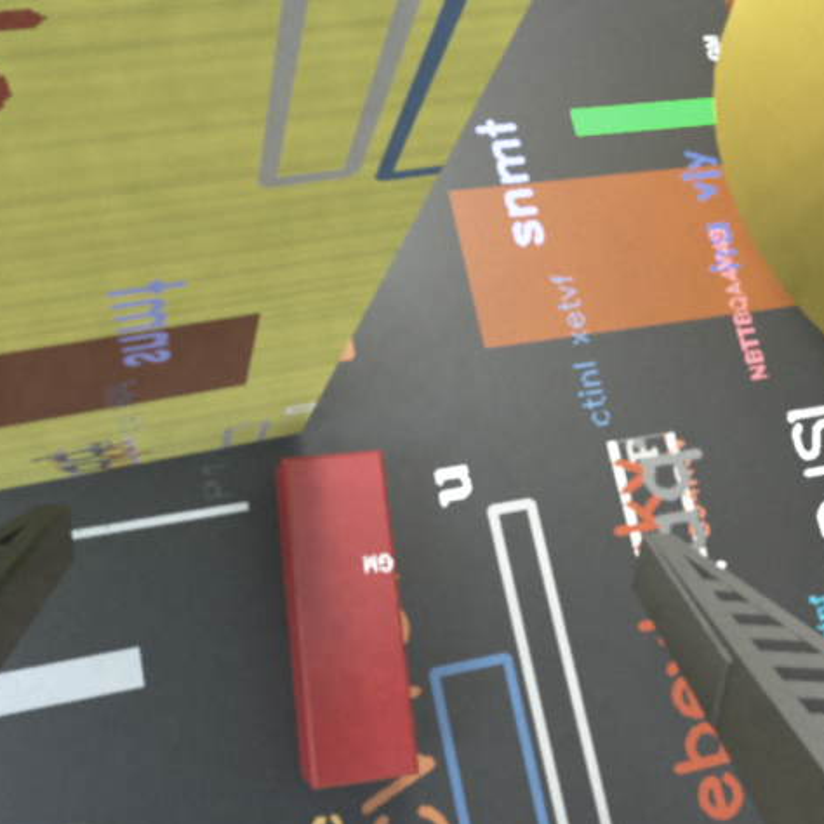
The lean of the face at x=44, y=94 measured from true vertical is 0°.
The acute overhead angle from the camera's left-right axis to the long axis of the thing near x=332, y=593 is 83°.
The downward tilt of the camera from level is 70°.
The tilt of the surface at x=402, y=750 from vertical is 90°.
